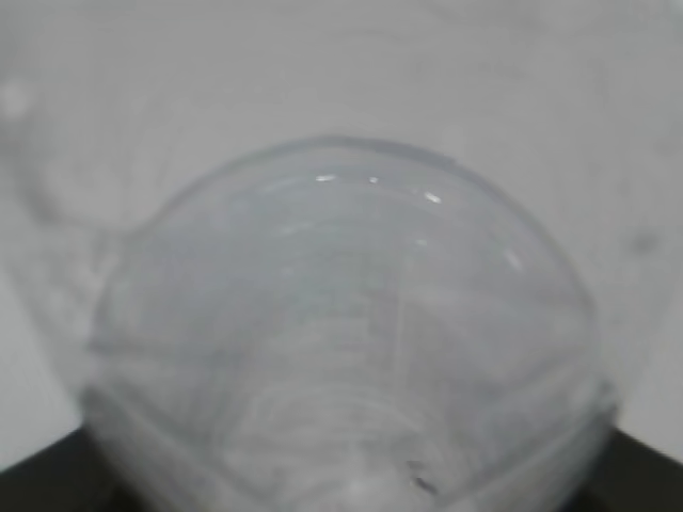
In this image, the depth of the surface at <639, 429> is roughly 34.7 cm.
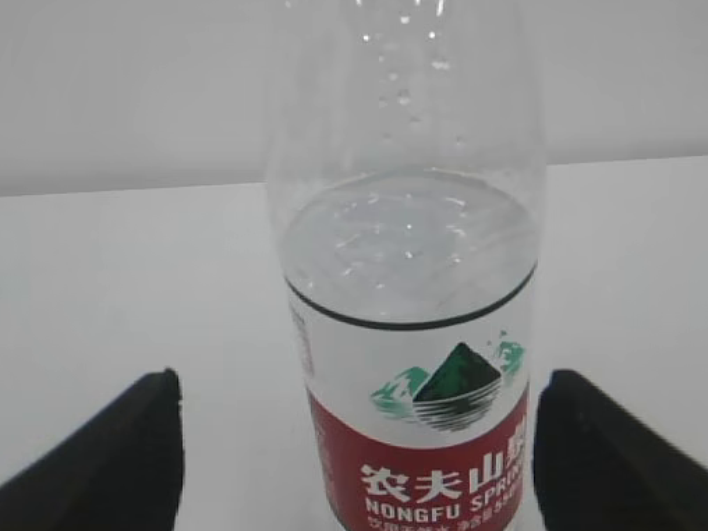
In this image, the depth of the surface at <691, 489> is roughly 8.0 cm.
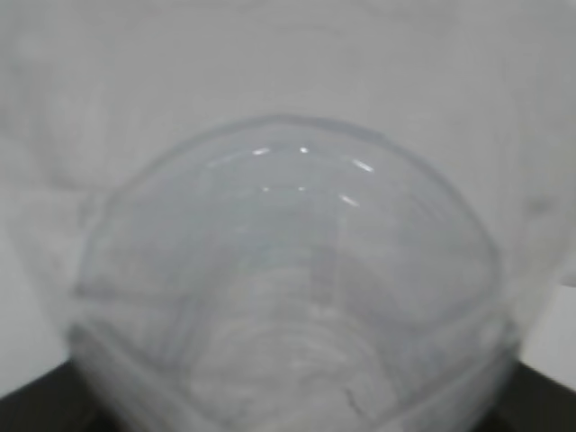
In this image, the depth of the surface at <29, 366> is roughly 31.8 cm.
